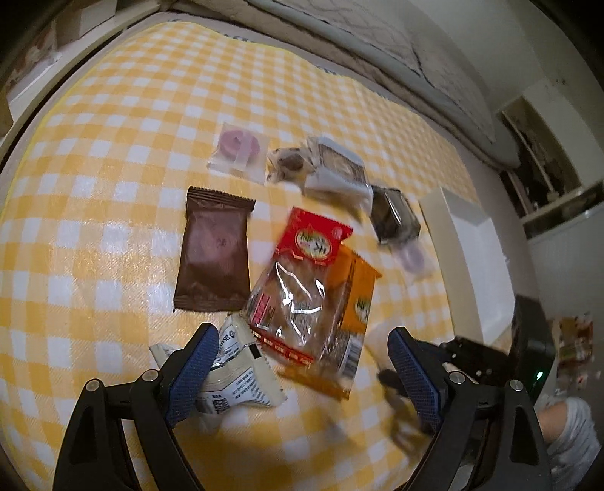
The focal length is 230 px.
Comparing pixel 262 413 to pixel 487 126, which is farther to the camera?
pixel 487 126

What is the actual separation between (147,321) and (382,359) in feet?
0.75

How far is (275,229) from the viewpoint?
0.757 feet

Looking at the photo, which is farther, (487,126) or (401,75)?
(487,126)

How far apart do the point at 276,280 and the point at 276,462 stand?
16.8 cm

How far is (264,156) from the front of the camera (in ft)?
0.79

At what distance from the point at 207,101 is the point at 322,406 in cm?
35.3

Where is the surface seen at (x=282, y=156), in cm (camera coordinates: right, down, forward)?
(-1.7, -11.4, 24.4)

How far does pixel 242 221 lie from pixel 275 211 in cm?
3.9

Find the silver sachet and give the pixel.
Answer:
[234,374]

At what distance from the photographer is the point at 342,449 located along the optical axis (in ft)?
0.62

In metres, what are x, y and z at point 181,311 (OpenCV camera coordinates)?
(-0.097, 0.039, 0.183)

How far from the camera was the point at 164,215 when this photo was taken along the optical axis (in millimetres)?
195

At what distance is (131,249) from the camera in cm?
17.5

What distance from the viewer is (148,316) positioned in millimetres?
173

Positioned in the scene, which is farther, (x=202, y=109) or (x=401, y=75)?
(x=401, y=75)

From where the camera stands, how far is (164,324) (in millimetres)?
176

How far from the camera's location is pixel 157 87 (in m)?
0.21
